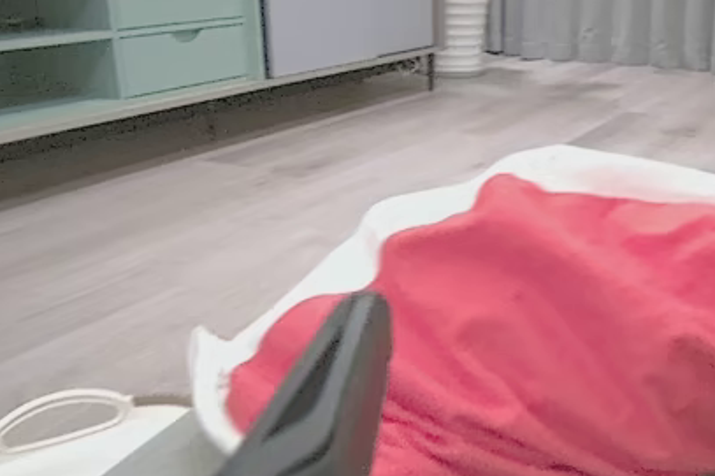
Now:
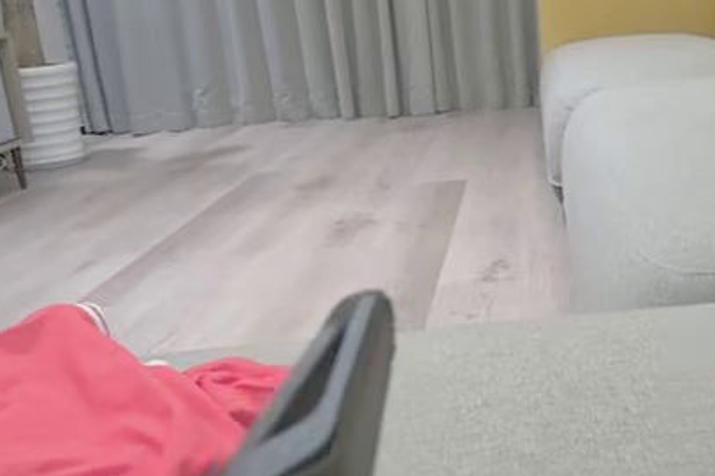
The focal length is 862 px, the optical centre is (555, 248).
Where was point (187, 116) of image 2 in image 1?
[569, 49]
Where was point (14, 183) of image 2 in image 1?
[424, 84]
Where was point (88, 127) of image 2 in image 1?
[487, 45]
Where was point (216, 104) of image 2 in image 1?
[598, 41]
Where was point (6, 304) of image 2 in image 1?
[411, 185]
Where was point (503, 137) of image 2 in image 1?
out of view
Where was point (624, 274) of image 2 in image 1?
out of view
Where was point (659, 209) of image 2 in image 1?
out of view
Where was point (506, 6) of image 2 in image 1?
out of view
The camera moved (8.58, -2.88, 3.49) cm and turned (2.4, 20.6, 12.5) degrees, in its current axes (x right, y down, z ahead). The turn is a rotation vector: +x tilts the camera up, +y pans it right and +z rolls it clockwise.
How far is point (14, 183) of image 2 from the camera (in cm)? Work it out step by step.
Same point in image 1: (424, 84)
Lens distortion: too large to triangulate
Depth by eye ~ 282.2 cm
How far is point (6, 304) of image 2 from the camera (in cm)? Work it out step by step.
Same point in image 1: (411, 185)
Lens distortion: too large to triangulate
Depth by eye ~ 173.6 cm
